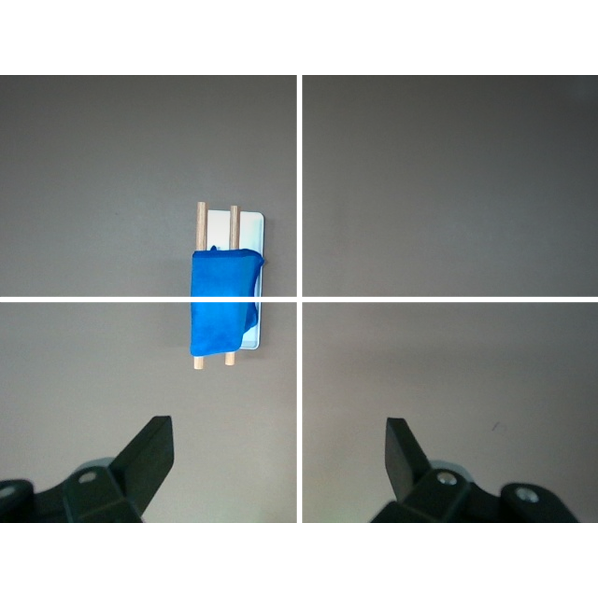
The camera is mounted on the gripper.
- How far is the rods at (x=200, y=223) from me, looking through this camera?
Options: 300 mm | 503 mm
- 503 mm
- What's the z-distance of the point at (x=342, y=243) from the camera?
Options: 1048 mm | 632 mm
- 632 mm
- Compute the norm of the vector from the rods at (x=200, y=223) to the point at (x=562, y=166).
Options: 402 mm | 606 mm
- 606 mm
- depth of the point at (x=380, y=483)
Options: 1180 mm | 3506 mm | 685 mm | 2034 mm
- 685 mm
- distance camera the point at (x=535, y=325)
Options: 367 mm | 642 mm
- 642 mm
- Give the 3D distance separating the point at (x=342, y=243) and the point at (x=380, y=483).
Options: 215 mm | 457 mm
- 457 mm
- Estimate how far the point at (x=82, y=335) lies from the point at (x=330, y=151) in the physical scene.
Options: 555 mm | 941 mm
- 555 mm
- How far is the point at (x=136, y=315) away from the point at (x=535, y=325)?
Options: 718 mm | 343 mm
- 718 mm
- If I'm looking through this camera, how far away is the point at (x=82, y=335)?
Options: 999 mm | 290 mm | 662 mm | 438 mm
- 662 mm
